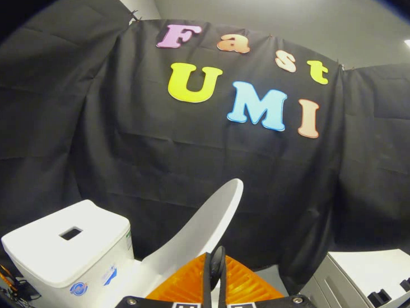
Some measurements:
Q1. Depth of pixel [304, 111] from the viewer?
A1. The camera is 103.9 centimeters from pixel [304, 111].

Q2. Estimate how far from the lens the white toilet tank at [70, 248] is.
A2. Roughly 23.9 centimeters.

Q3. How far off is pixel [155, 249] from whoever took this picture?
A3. 94.1 centimeters from the camera.

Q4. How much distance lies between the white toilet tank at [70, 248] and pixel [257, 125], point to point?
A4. approx 104.1 centimeters

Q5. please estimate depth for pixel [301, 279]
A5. Roughly 89.9 centimeters from the viewpoint.

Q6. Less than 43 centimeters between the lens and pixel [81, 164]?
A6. no

